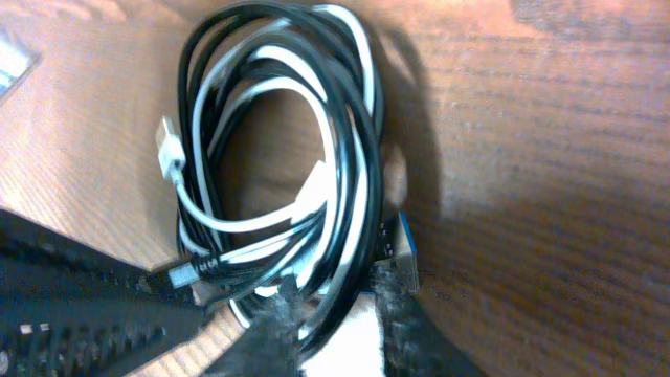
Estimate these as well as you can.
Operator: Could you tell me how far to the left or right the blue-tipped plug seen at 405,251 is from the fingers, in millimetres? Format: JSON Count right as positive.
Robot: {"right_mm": 22}
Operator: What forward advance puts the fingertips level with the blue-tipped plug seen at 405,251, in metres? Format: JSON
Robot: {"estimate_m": 0.010}
